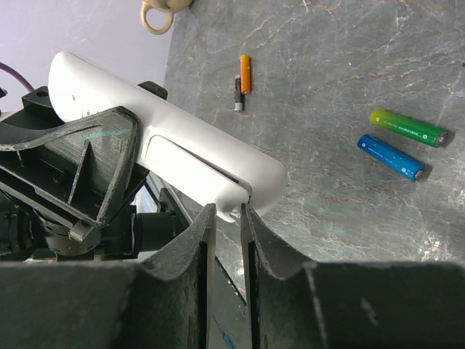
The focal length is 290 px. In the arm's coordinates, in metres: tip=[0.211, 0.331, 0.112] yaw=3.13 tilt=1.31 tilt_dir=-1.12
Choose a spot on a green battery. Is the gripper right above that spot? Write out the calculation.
Green battery: at (430, 134)
Where the gripper would land: (226, 209)
Error right in the image ≈ 0.062 m
Error up in the image ≈ 0.038 m
Image right, in the arm's axes = (cos(yaw), sin(yaw)) = (cos(3.13), sin(3.13)) = (-1.000, 0.012)
Image up, in the arm's axes = (-sin(yaw), cos(yaw)) = (-0.012, -1.000)
Move = error right × image right + error up × image up = 0.062 × (-1.000, 0.012) + 0.038 × (-0.012, -1.000) = (-0.062, -0.037) m
Target = tip + move = (0.211, 0.331) + (-0.062, -0.037) = (0.149, 0.294) m
Distance to move = √((-0.062)² + (-0.037)²) = 0.072 m
Lined up (within 0.02 m)? 0.072 ≥ 0.02, so no
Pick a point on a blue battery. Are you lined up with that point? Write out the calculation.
Blue battery: at (407, 166)
Where the gripper would land: (226, 209)
Error right in the image ≈ 0.048 m
Error up in the image ≈ 0.024 m
Image right, in the arm's axes = (cos(yaw), sin(yaw)) = (cos(3.13), sin(3.13)) = (-1.000, 0.012)
Image up, in the arm's axes = (-sin(yaw), cos(yaw)) = (-0.012, -1.000)
Move = error right × image right + error up × image up = 0.048 × (-1.000, 0.012) + 0.024 × (-0.012, -1.000) = (-0.048, -0.023) m
Target = tip + move = (0.211, 0.331) + (-0.048, -0.023) = (0.163, 0.308) m
Distance to move = √((-0.048)² + (-0.023)²) = 0.053 m
Lined up (within 0.02 m)? 0.053 ≥ 0.02, so no
